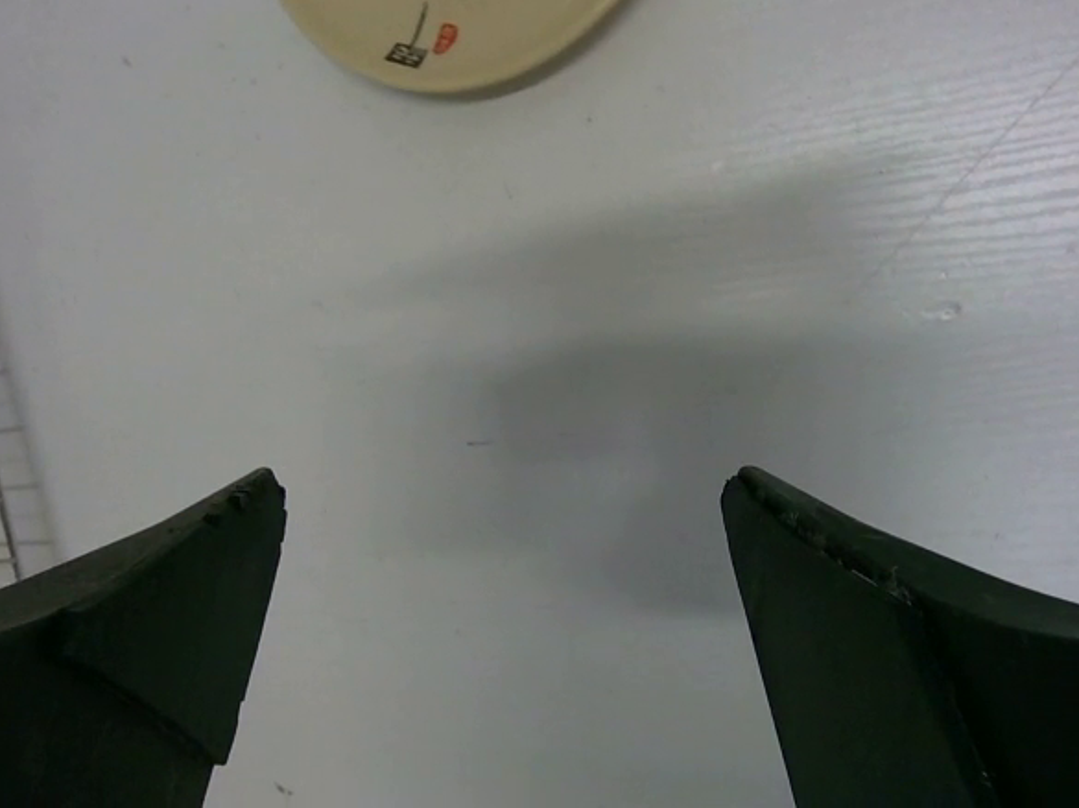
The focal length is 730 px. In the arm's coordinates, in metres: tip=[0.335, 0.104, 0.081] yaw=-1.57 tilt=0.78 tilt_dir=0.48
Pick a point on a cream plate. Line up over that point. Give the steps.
Cream plate: pixel (425, 6)
Where the gripper would land: (623, 399)
Gap right in the image ≈ -0.064 m
Gap up in the image ≈ 0.124 m
Image right, in the arm's axes = (cos(yaw), sin(yaw)) = (cos(-1.57), sin(-1.57)) = (0.001, -1.000)
Image up, in the arm's axes = (-sin(yaw), cos(yaw)) = (1.000, 0.001)
Move = gap right · image right + gap up · image up = -0.064 · (0.001, -1.000) + 0.124 · (1.000, 0.001) = (0.124, 0.064) m
Target = tip + move = (0.335, 0.104) + (0.124, 0.064) = (0.459, 0.168) m
Distance to move = √(0.124² + 0.064²) = 0.140 m
Lined up to begin with (within 0.02 m)? 0.140 ≥ 0.02, so no
